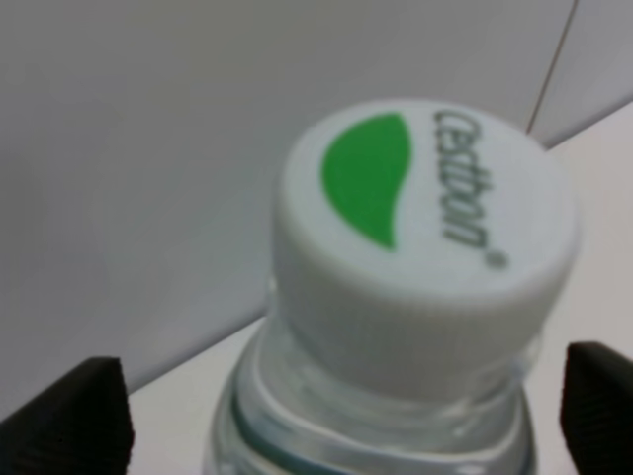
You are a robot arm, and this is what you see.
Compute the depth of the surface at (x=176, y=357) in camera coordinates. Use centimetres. approx. 24.8 cm
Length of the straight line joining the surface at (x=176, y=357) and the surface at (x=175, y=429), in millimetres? approx. 33 mm
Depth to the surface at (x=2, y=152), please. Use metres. approx. 0.156 m
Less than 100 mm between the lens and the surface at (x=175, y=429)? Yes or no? no
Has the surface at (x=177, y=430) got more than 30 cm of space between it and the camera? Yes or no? no
